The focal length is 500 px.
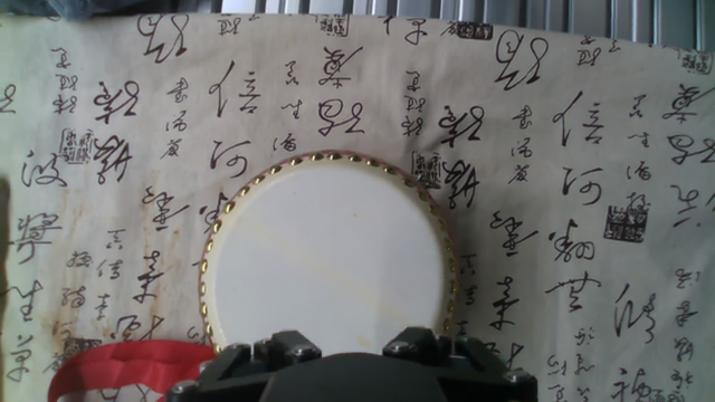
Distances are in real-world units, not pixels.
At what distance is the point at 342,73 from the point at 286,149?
80 mm

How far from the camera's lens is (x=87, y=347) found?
0.40 metres

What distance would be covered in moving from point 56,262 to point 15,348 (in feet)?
0.24

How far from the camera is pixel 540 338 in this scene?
0.41m

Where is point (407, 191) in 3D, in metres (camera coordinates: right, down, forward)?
(0.029, -0.003, 0.313)

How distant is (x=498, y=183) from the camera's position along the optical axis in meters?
0.42

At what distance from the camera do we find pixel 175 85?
1.413 ft

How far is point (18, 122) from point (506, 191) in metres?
0.41

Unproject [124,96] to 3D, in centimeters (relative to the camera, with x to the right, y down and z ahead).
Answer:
(-20.1, -8.5, 43.2)

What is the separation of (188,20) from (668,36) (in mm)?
415

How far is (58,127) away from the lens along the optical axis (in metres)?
0.43

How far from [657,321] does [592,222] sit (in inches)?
3.71

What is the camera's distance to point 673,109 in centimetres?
42.5

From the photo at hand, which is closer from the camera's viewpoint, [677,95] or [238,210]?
[238,210]

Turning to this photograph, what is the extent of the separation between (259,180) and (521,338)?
24.9 centimetres

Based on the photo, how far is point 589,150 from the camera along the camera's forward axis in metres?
0.42

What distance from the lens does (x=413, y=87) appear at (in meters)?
0.42

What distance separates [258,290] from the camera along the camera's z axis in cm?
30.1

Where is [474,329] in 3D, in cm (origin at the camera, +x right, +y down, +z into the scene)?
(9.2, 10.9, 41.1)

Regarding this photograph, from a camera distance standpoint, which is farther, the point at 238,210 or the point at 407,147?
the point at 407,147

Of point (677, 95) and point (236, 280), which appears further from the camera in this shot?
point (677, 95)
